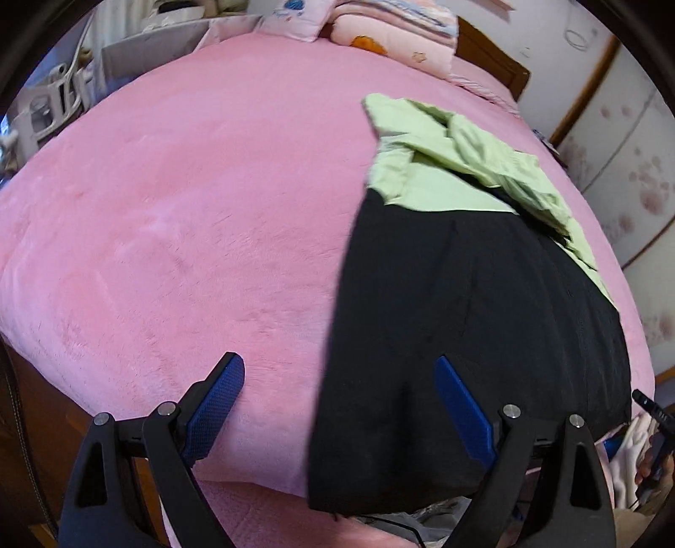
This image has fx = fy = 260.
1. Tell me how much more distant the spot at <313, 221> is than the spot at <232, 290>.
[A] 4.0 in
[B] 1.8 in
[B] 1.8 in
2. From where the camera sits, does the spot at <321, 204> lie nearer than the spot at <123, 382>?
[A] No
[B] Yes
[A] No
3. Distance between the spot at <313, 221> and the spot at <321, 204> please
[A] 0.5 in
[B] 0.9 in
[B] 0.9 in
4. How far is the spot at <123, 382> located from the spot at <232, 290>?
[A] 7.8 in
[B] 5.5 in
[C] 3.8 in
[C] 3.8 in
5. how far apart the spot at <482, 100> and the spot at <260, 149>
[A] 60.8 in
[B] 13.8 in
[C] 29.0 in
[A] 60.8 in
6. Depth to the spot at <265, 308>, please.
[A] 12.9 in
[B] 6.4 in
[B] 6.4 in
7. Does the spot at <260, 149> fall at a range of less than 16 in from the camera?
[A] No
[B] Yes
[B] Yes
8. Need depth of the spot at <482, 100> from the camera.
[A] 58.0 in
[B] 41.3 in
[B] 41.3 in
